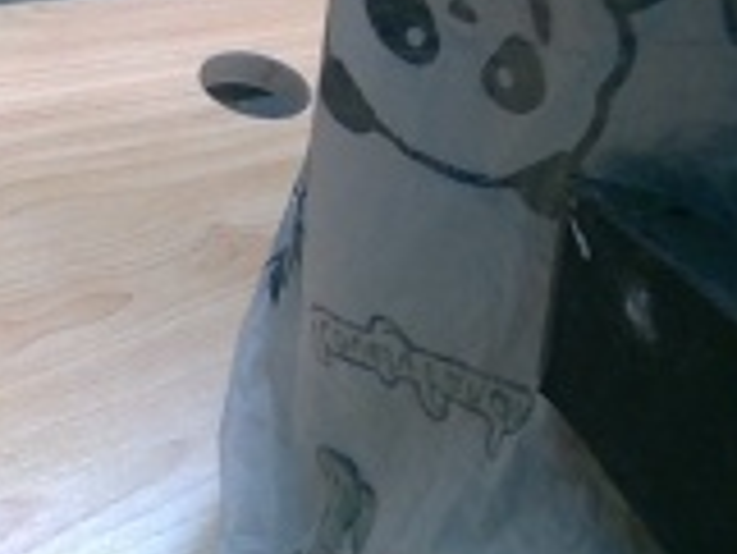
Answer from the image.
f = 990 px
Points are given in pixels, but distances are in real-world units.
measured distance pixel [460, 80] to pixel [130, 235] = 25.3 cm
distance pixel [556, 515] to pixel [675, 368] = 2.8 cm
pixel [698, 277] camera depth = 8.3 cm
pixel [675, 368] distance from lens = 8.6 cm
